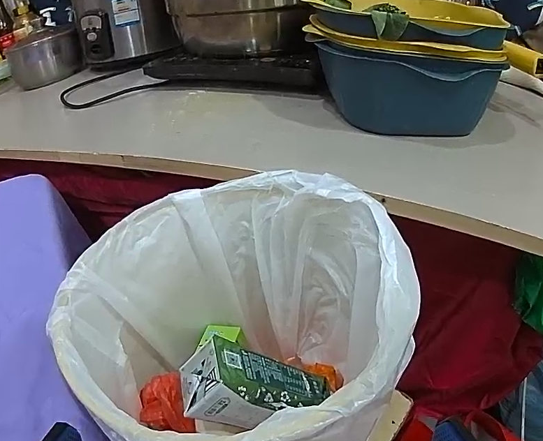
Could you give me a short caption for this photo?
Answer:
A lined trash bin holding a green carton and colourful plastic stands in front of a cluttered kitchen counter.
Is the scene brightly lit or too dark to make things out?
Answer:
Bright enough to see clearly
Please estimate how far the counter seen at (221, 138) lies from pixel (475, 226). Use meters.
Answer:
0.27 m
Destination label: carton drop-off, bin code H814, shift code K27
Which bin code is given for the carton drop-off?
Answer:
H814
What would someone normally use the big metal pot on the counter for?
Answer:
Cooking food
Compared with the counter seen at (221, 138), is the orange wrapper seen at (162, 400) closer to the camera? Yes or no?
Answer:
yes
